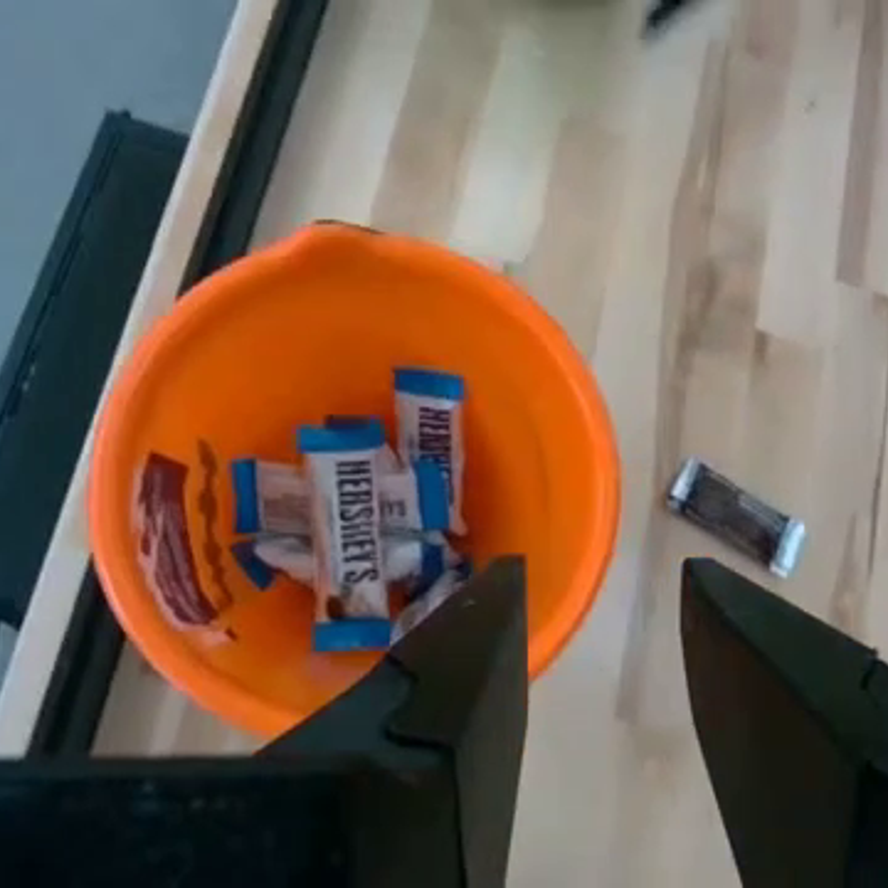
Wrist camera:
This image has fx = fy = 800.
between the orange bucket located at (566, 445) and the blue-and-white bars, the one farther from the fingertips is the blue-and-white bars.
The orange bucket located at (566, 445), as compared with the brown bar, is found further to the left in the image.
